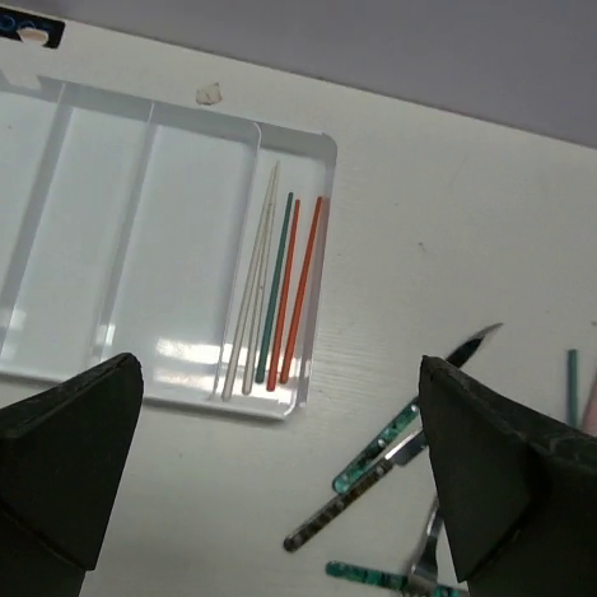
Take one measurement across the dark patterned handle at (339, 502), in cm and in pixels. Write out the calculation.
Physical span ≈ 11.6 cm
Opposite edges: (285, 549), (389, 461)
Apparent span = sqrt((389 - 285)^2 + (549 - 461)^2) = 136 px
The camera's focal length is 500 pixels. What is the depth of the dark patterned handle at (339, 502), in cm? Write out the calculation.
Depth = focal length * physical span / apparent span = 500 * 11.6 / 136 = 42.6 cm
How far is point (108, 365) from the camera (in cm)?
13.0
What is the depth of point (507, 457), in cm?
8.5
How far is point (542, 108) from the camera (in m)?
0.53
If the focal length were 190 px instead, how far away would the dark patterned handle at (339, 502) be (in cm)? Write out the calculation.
Depth = focal length * physical span / apparent span = 190 * 11.6 / 136 = 16.2 cm
